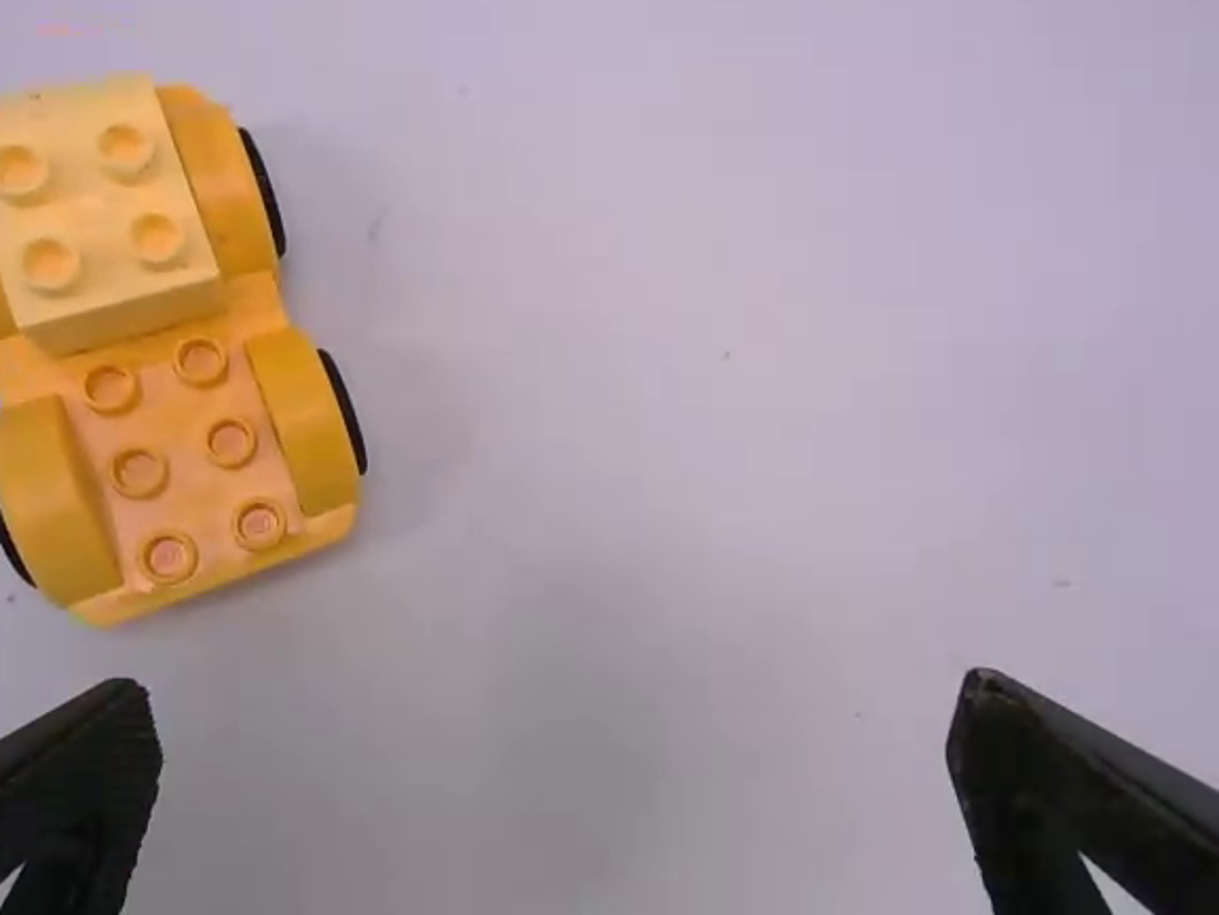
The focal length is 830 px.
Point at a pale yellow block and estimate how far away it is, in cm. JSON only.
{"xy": [94, 229], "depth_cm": 13.3}
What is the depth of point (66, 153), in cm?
13.3
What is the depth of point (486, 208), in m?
0.196
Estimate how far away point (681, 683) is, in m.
0.188
